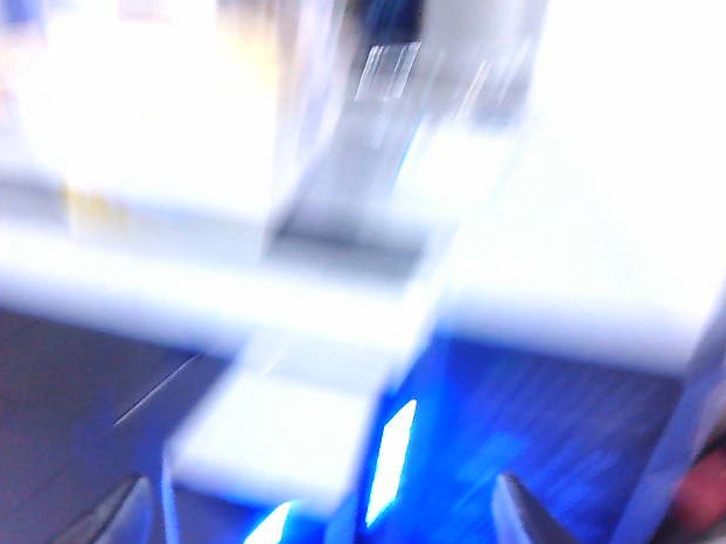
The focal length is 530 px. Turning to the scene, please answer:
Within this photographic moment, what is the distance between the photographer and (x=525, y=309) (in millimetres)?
148

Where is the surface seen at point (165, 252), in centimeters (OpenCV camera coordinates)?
(-5.8, -0.6, 15.6)

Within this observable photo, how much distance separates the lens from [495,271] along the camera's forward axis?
6.45 inches

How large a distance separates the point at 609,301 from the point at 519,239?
39 millimetres

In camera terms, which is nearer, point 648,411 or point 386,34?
point 648,411

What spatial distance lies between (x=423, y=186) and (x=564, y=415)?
0.349 feet

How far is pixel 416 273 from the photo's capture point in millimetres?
159

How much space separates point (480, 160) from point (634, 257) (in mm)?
97

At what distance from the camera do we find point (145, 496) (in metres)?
0.09

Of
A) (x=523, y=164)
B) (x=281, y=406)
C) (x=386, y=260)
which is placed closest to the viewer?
(x=281, y=406)

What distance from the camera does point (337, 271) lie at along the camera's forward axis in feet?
0.52

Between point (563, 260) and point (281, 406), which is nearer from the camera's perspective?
point (281, 406)

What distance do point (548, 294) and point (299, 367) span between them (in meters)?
0.08

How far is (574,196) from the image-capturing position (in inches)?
8.83

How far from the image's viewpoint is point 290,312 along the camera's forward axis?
142mm

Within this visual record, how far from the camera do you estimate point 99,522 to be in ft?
0.27

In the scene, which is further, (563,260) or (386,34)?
(386,34)

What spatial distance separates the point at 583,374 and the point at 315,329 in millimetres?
75

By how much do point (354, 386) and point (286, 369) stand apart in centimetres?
1.7

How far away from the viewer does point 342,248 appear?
168mm

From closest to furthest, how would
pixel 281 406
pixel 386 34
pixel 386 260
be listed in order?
pixel 281 406 → pixel 386 260 → pixel 386 34

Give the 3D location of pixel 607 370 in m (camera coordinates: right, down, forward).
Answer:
(0.067, 0.027, 0.144)

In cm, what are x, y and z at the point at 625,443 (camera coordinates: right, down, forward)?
(7.6, 5.0, 15.4)
